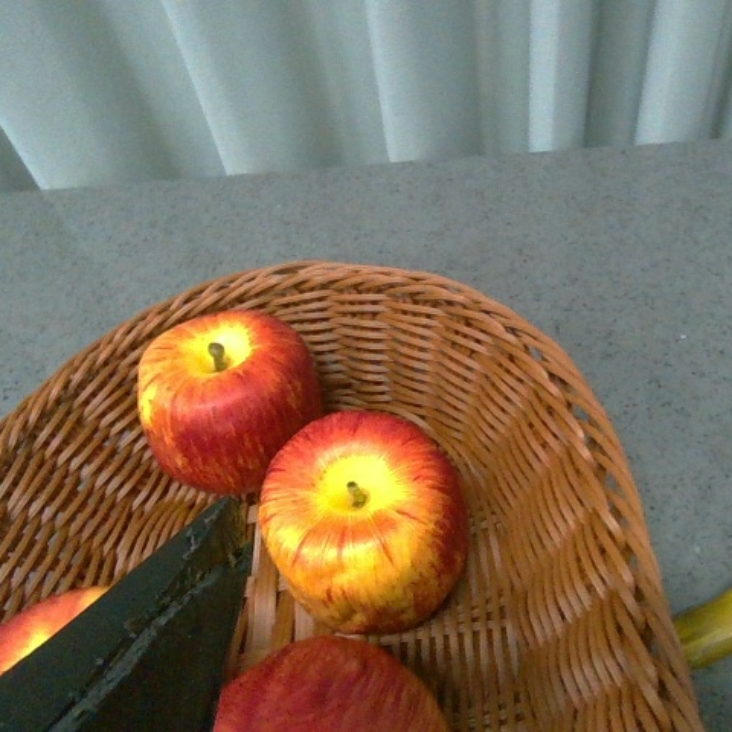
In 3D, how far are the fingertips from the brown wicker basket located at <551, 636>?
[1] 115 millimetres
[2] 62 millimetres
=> [1]
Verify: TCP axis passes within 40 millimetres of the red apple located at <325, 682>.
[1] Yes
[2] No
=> [2]
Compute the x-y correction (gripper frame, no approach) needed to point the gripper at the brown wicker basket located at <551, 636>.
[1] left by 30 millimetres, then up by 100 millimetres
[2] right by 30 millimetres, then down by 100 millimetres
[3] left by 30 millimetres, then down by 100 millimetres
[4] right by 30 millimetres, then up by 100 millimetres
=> [2]
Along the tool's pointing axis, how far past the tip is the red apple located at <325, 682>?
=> 17 millimetres
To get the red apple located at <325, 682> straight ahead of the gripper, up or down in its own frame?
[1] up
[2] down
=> [2]
